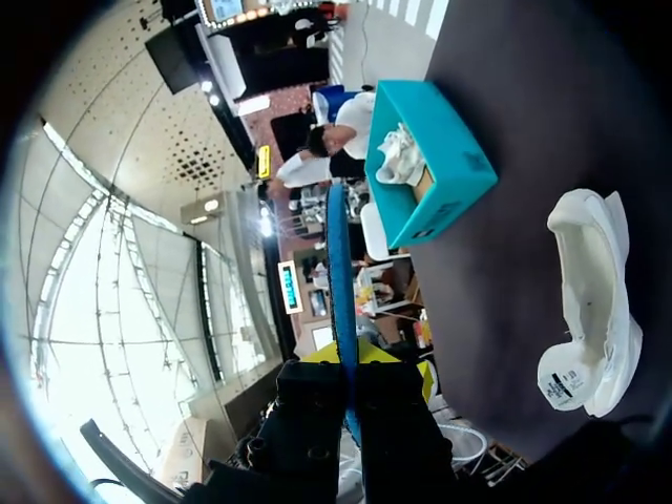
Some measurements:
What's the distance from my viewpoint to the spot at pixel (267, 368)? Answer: roughly 613.2 centimetres
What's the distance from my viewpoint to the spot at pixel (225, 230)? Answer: roughly 581.9 centimetres
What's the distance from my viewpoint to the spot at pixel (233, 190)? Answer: roughly 584.9 centimetres
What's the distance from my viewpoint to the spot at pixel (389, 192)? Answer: roughly 69.2 centimetres
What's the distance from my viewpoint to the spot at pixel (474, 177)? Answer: roughly 30.7 centimetres
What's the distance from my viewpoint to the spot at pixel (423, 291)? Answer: roughly 82.6 centimetres
